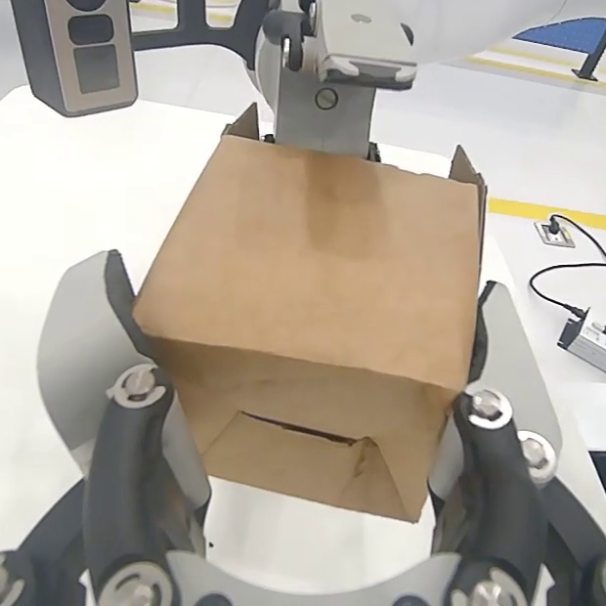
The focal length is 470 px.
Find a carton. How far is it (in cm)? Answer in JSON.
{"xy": [327, 275], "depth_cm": 11.5}
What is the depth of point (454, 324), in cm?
10.8
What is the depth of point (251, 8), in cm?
21.8
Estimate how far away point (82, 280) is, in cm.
10.6
